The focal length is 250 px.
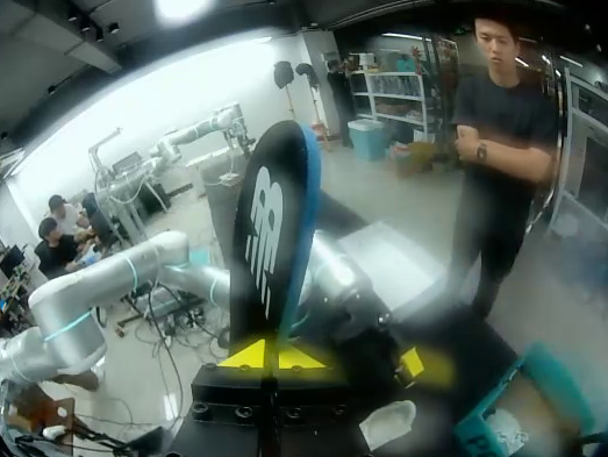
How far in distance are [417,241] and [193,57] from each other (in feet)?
14.427

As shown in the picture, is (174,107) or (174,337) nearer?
(174,337)

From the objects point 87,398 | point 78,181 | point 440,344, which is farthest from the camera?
point 78,181

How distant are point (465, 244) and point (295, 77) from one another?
444.8 cm

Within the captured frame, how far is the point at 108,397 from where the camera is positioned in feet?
3.829

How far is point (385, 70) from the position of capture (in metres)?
3.051

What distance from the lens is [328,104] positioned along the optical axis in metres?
4.667

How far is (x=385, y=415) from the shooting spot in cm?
41.4

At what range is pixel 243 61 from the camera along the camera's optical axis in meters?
3.640

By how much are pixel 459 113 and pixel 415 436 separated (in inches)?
42.48

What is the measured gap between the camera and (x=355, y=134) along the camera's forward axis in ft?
12.441

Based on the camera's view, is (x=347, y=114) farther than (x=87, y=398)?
Yes

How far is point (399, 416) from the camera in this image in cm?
40.5

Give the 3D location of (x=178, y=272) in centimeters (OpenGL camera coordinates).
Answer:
(-32.5, -11.1, -57.1)

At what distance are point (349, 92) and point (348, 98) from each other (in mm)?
127

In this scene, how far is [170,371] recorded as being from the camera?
4.594 feet

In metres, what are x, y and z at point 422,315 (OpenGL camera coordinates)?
(0.391, -0.268, -0.691)
